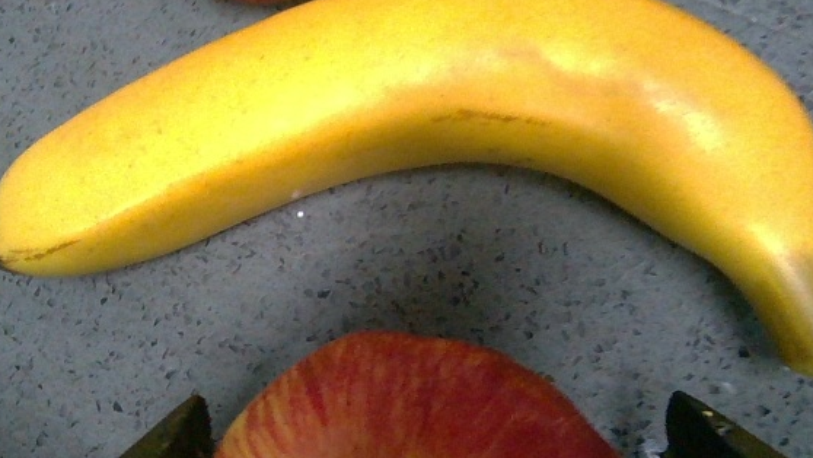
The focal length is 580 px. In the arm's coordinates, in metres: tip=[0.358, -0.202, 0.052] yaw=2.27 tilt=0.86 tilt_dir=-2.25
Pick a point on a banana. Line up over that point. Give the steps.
Banana: at (421, 96)
Going straight down, the gripper lands at: (426, 402)
Offset right in the image ~ 0.001 m
Offset up in the image ~ 0.060 m
Image right, in the arm's axes = (cos(yaw), sin(yaw)) = (cos(2.27), sin(2.27)) = (-0.644, 0.765)
Image up, in the arm's axes = (-sin(yaw), cos(yaw)) = (-0.765, -0.644)
Move = offset right * image right + offset up * image up = 0.001 * (-0.644, 0.765) + 0.060 * (-0.765, -0.644) = (-0.047, -0.038) m
New position = tip + move = (0.358, -0.202) + (-0.047, -0.038) = (0.311, -0.240) m
Distance to move = sqrt((-0.047)**2 + (-0.038)**2) = 0.060 m
Lined up before moving (within 0.02 m)? 0.060 >= 0.02, so no
